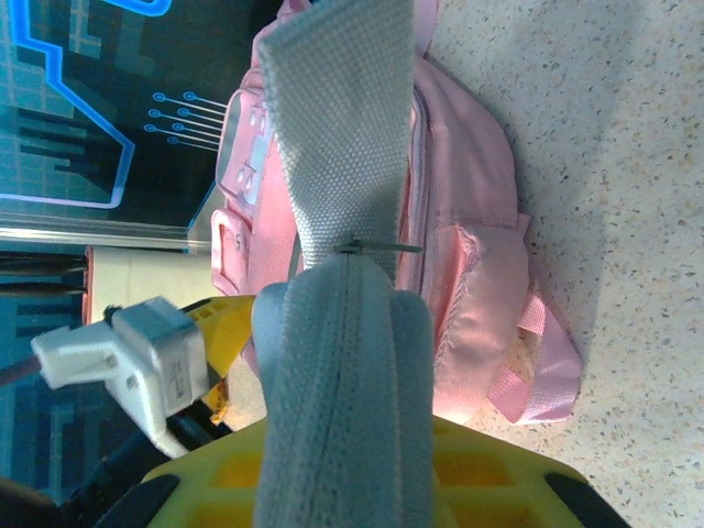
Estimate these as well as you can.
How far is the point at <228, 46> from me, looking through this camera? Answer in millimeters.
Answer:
577 mm
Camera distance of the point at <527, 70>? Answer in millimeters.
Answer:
273 mm
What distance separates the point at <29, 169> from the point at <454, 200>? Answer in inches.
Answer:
31.0 in
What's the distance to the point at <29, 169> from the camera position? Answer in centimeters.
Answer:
72.4 cm
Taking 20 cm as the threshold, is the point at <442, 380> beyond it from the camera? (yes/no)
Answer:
yes
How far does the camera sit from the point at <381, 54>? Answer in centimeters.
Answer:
7.3 cm
